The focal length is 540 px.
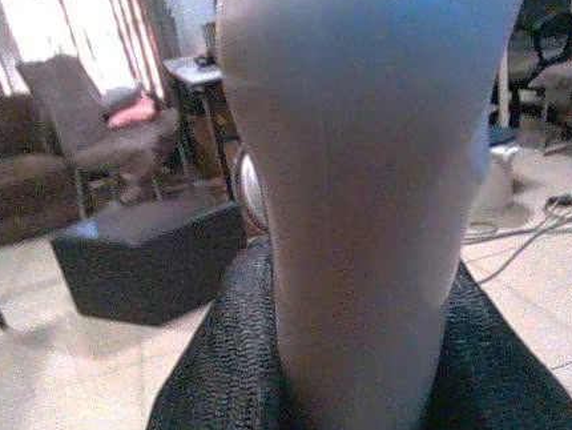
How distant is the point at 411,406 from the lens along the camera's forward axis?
0.06 m

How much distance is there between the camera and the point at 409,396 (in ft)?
0.20

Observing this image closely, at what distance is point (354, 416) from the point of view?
0.200 ft

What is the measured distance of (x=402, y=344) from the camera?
57 millimetres

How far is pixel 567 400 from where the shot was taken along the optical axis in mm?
62

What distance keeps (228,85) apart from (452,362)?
0.04 meters

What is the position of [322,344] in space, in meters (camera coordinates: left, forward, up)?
(-0.004, 0.057, -0.014)

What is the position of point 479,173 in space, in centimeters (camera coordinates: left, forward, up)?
(-2.4, 6.7, 0.5)

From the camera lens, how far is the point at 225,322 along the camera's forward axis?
2.66 inches

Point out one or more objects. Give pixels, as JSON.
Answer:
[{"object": "broom handle", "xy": [377, 175]}]

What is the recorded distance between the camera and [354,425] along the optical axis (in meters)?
0.06

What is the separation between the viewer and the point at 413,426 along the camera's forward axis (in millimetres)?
64
